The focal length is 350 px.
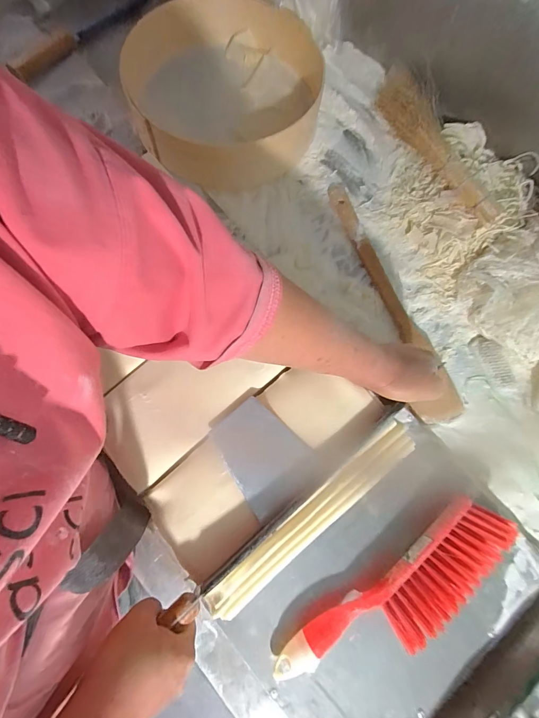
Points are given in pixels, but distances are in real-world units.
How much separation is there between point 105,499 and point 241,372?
18.0 cm

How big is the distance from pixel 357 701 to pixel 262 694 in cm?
11.0

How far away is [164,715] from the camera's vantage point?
1.129 m

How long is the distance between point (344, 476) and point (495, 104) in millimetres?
606

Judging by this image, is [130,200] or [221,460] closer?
[130,200]

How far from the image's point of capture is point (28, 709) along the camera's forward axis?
226mm

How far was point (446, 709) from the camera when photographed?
400 millimetres

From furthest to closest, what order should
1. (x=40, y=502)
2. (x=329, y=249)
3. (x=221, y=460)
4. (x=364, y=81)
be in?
(x=364, y=81), (x=329, y=249), (x=221, y=460), (x=40, y=502)

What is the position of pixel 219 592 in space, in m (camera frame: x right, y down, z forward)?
(-0.048, 0.222, 0.330)

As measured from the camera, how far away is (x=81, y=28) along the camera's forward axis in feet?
1.964

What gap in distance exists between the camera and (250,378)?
36.9 centimetres

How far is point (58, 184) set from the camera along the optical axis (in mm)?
140

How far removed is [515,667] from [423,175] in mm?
670

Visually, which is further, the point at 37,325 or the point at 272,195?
the point at 272,195

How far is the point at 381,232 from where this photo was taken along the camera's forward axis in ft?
1.795

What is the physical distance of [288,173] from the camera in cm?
56.1

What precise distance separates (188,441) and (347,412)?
17.0cm

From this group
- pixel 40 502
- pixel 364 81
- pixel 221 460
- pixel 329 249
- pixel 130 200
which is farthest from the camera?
pixel 364 81

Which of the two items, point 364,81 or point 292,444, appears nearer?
point 292,444

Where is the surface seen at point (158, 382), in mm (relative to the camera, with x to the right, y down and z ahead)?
(-118, 24, 367)

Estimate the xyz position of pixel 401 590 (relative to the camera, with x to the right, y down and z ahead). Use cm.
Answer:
(15.0, 26.4, 39.4)

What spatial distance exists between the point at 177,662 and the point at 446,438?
40.0 centimetres

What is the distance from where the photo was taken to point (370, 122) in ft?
1.931
